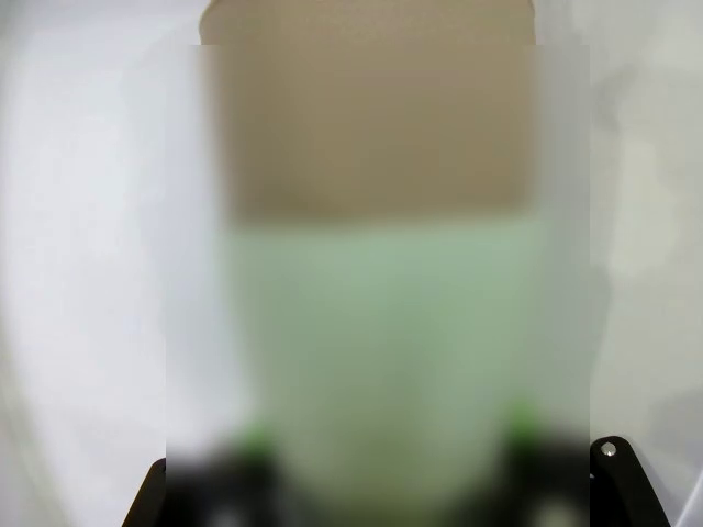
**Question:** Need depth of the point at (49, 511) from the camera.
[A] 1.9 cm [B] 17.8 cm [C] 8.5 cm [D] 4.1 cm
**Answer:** [B] 17.8 cm

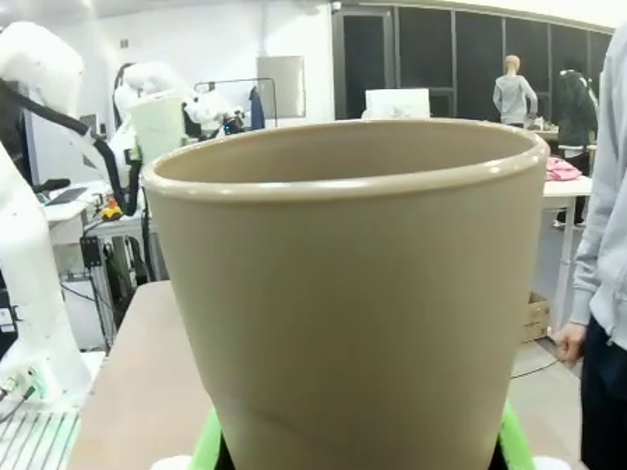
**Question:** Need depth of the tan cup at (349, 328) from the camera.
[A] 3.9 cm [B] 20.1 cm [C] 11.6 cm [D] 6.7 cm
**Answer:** [D] 6.7 cm

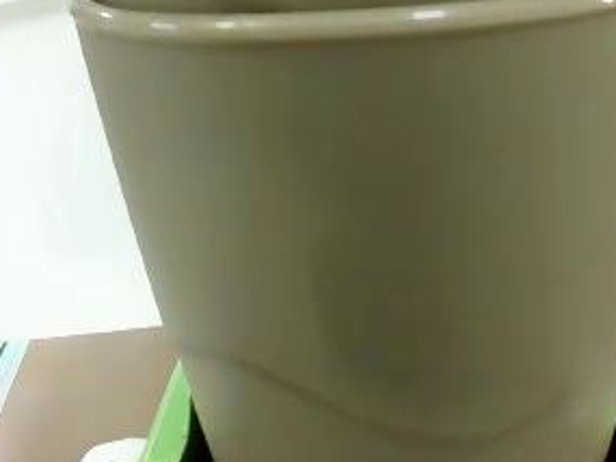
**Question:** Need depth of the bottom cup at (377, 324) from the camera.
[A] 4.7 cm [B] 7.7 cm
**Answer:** [B] 7.7 cm

